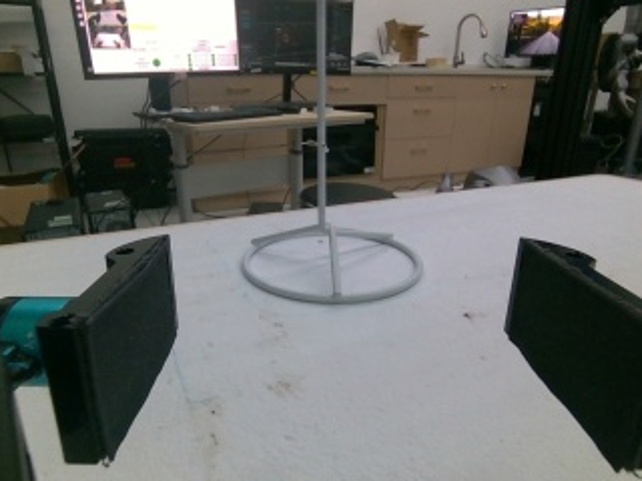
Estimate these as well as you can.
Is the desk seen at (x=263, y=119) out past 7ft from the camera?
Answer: Nope.
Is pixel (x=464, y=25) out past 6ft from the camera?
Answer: Yep.
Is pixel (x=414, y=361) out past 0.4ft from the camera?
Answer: Yep.
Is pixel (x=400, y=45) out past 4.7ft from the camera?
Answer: Yep.
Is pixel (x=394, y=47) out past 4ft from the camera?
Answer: Yep.
